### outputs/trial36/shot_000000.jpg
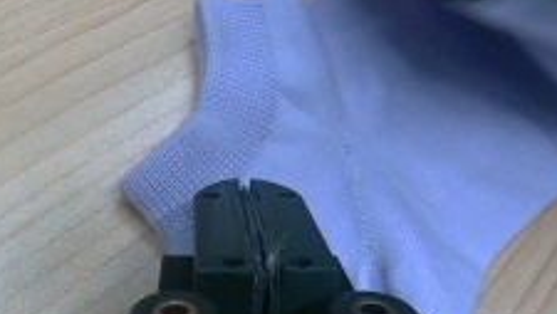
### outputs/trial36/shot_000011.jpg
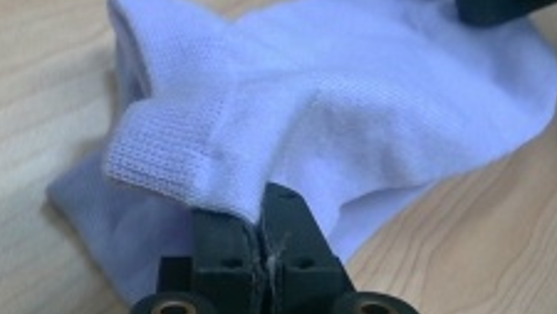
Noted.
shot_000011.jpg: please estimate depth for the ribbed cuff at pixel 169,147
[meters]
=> 0.100 meters.
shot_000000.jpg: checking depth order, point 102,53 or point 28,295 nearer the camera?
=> Point 28,295.
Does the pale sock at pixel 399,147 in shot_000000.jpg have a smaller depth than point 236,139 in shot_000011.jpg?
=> Nope.
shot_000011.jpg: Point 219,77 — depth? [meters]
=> 0.113 meters.
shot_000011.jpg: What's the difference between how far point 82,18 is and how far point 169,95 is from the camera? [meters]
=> 0.055 meters.
